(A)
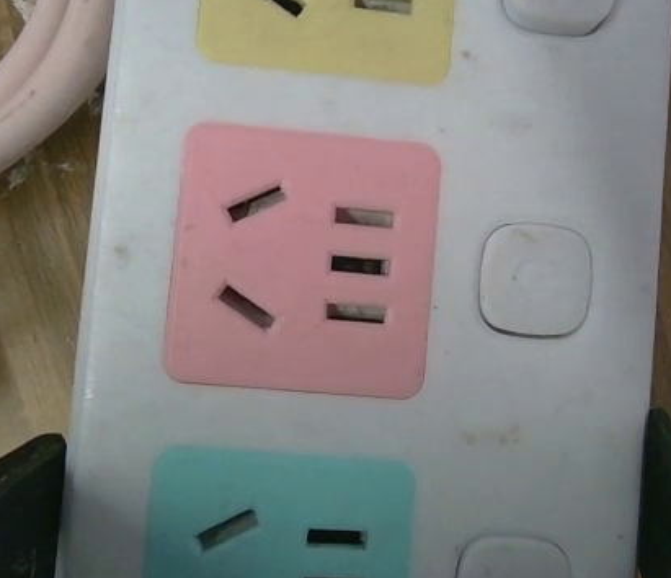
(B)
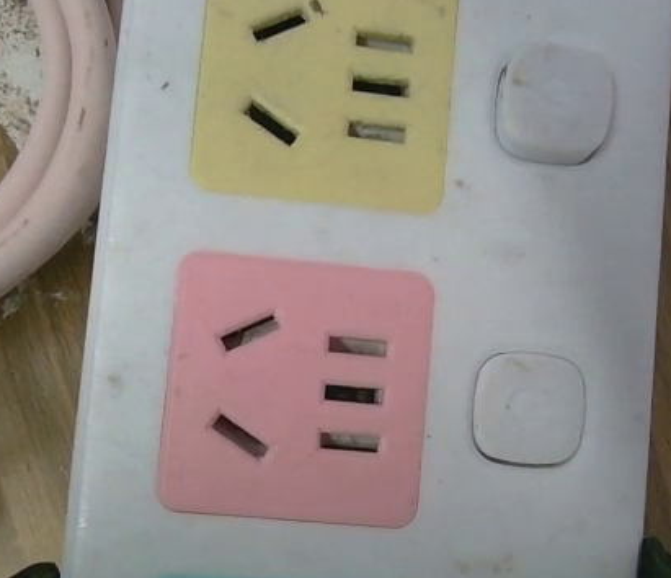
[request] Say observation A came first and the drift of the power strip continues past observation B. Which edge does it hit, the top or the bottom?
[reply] the bottom
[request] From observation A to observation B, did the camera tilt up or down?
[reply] up
